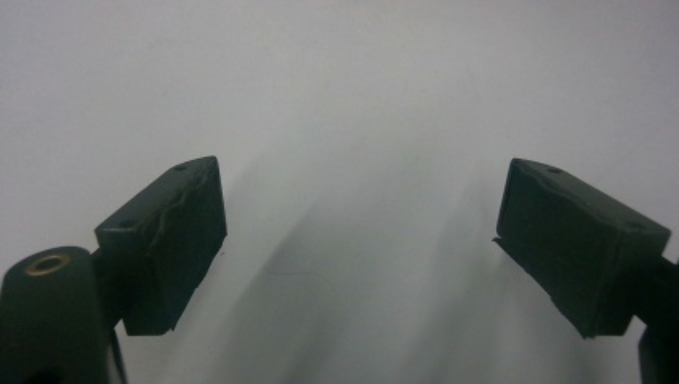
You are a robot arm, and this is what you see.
Question: How far from the camera would you say the spot at pixel (478, 220) is?
a) 0.04 m b) 0.12 m c) 0.07 m d) 0.03 m
Answer: b

Question: The spot at pixel (630, 77) — depth?
a) 0.06 m b) 0.14 m
Answer: b

Question: Compute the norm of the vector from the spot at pixel (58, 148) to the spot at pixel (369, 320).
a) 0.15 m b) 0.24 m
Answer: a

Question: Which of the spot at pixel (462, 133) and the spot at pixel (369, 320) is the camera farther from?
a) the spot at pixel (462, 133) b) the spot at pixel (369, 320)
Answer: a

